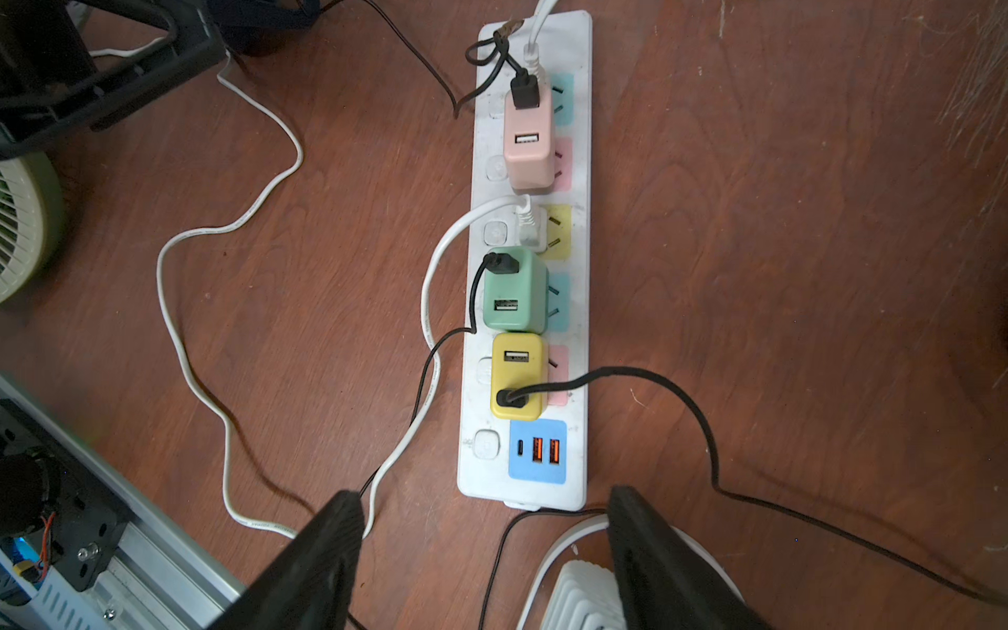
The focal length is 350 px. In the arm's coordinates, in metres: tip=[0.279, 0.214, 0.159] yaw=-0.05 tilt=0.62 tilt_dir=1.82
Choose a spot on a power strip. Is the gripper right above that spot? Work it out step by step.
Power strip: pixel (580, 262)
Where the gripper would land: (535, 431)
Gap right in the image ≈ 0.028 m
Gap up in the image ≈ 0.096 m
Image right, in the arm's axes = (cos(yaw), sin(yaw)) = (cos(-0.05), sin(-0.05)) = (0.999, -0.050)
Image up, in the arm's axes = (-sin(yaw), cos(yaw)) = (0.050, 0.999)
Move = gap right × image right + gap up × image up = 0.028 × (0.999, -0.050) + 0.096 × (0.050, 0.999) = (0.033, 0.095) m
Target = tip + move = (0.279, 0.214) + (0.033, 0.095) = (0.312, 0.309) m
Length of the move = √(0.033² + 0.095²) = 0.101 m
Lined up (within 0.02 m)? 0.101 ≥ 0.02, so no
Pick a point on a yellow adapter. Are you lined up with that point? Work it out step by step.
Yellow adapter: pixel (517, 376)
Where the gripper would land: (535, 431)
Gap right in the image ≈ -0.006 m
Gap up in the image ≈ 0.032 m
Image right, in the arm's axes = (cos(yaw), sin(yaw)) = (cos(-0.05), sin(-0.05)) = (0.999, -0.050)
Image up, in the arm's axes = (-sin(yaw), cos(yaw)) = (0.050, 0.999)
Move = gap right × image right + gap up × image up = -0.006 × (0.999, -0.050) + 0.032 × (0.050, 0.999) = (-0.004, 0.032) m
Target = tip + move = (0.279, 0.214) + (-0.004, 0.032) = (0.275, 0.246) m
Length of the move = √((-0.004)² + 0.032²) = 0.032 m
Lined up (within 0.02 m)? 0.032 ≥ 0.02, so no
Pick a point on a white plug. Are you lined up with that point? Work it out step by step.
White plug: pixel (528, 228)
Where the gripper would land: (535, 431)
Gap right in the image ≈ -0.001 m
Gap up in the image ≈ 0.109 m
Image right, in the arm's axes = (cos(yaw), sin(yaw)) = (cos(-0.05), sin(-0.05)) = (0.999, -0.050)
Image up, in the arm's axes = (-sin(yaw), cos(yaw)) = (0.050, 0.999)
Move = gap right × image right + gap up × image up = -0.001 × (0.999, -0.050) + 0.109 × (0.050, 0.999) = (0.004, 0.109) m
Target = tip + move = (0.279, 0.214) + (0.004, 0.109) = (0.283, 0.323) m
Length of the move = √(0.004² + 0.109²) = 0.109 m
Lined up (within 0.02 m)? 0.109 ≥ 0.02, so no
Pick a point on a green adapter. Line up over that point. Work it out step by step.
Green adapter: pixel (515, 289)
Where the gripper would land: (535, 431)
Gap right in the image ≈ -0.005 m
Gap up in the image ≈ 0.072 m
Image right, in the arm's axes = (cos(yaw), sin(yaw)) = (cos(-0.05), sin(-0.05)) = (0.999, -0.050)
Image up, in the arm's axes = (-sin(yaw), cos(yaw)) = (0.050, 0.999)
Move = gap right × image right + gap up × image up = -0.005 × (0.999, -0.050) + 0.072 × (0.050, 0.999) = (-0.001, 0.072) m
Target = tip + move = (0.279, 0.214) + (-0.001, 0.072) = (0.278, 0.286) m
Length of the move = √((-0.001)² + 0.072²) = 0.072 m
Lined up before moving (within 0.02 m)? 0.072 ≥ 0.02, so no
